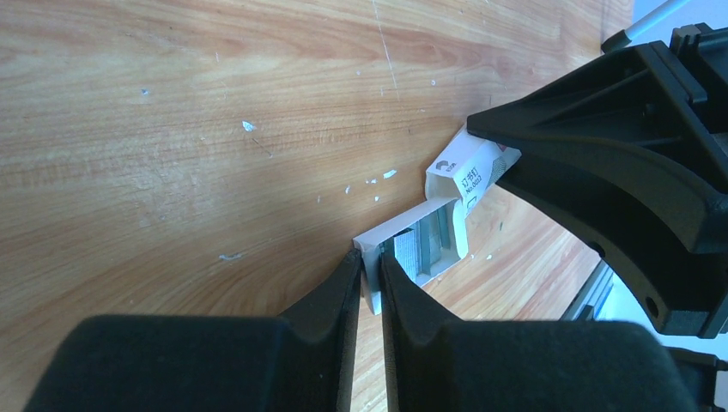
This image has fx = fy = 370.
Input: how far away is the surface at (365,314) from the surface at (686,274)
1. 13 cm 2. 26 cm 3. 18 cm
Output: 1. 13 cm
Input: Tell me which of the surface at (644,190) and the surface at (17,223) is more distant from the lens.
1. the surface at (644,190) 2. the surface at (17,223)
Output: 1. the surface at (644,190)
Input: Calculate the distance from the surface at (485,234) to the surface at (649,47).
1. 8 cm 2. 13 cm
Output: 2. 13 cm
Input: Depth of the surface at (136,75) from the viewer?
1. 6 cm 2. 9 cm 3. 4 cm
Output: 2. 9 cm
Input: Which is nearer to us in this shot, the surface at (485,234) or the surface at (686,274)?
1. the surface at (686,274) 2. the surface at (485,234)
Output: 1. the surface at (686,274)
